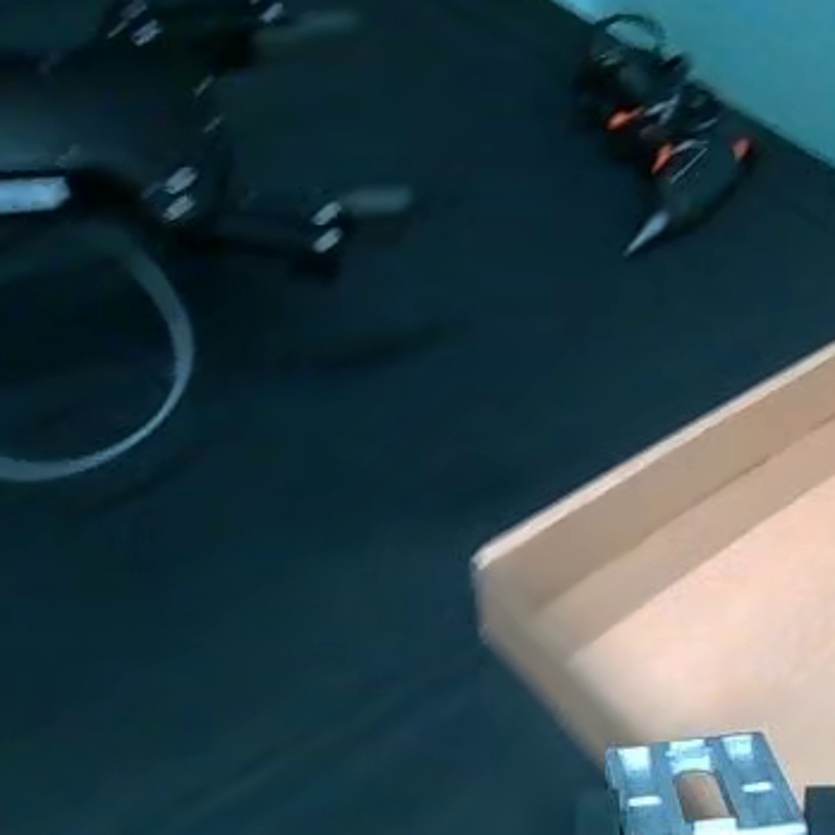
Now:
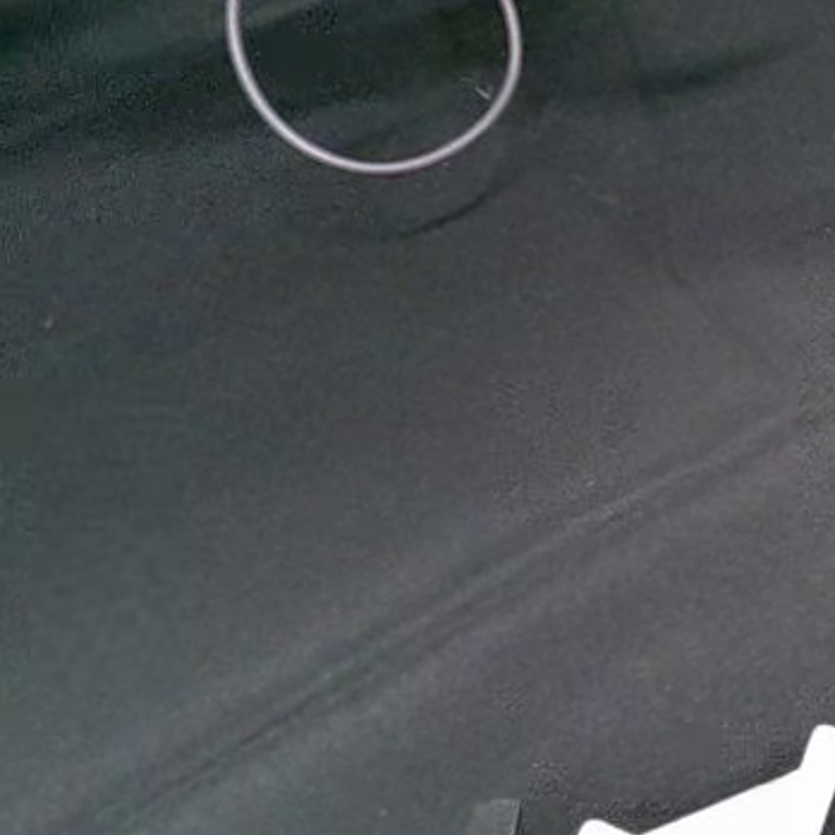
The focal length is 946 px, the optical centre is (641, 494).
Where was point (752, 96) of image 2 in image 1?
[423, 372]
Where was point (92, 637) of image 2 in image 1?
out of view
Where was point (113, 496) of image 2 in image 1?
out of view
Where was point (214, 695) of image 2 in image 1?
out of view
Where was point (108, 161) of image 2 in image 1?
out of view
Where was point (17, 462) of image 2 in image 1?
out of view
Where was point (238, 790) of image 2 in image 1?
out of view
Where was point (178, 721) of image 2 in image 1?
out of view
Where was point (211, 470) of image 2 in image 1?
out of view
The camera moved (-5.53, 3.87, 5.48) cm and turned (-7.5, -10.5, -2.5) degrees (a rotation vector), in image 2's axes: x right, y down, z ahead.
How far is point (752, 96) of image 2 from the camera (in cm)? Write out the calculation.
In image 1: (423, 372)
Lens distortion: small
Without the rotation = (423, 372) rotated by (7.5, 10.5, 2.5) degrees = (605, 242)
Shift in x = 605 - 752 = -147 px
Pixels from centre = 605 - 641 = -36 px
Depth = (focal length * move right - pixels from centre * move ahead) / shift = (946 * (-5.53) - (-36) * 5.48) / (-147) = (-5231.38 - (-197.28)) / (-147) = -5034.1 / (-147) = 34.2 cm
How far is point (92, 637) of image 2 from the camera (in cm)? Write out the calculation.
In image 1: out of view, so can't triangulate
Estimated depth ≈ 22.9 cm
